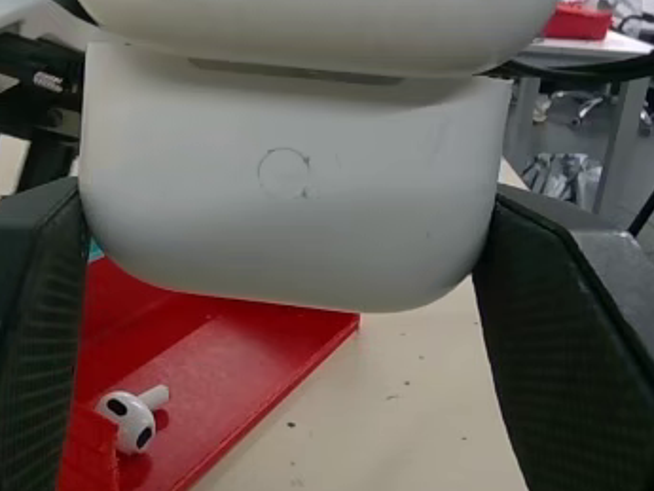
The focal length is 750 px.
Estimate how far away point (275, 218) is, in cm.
8.7
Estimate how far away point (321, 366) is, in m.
0.289
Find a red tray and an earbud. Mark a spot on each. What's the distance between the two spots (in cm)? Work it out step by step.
Red tray: pixel (232, 357), depth ~ 28.7 cm
Earbud: pixel (129, 404), depth ~ 22.5 cm
Difference in the image plane ~ 3.1 cm
Depth difference = 28.7 - 22.5 = 6.2 cm
Total distance = sqrt(difference in the image plane**2 + depth difference**2) = sqrt(3.1**2 + 6.2**2) = 6.9 cm
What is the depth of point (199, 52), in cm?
8.2
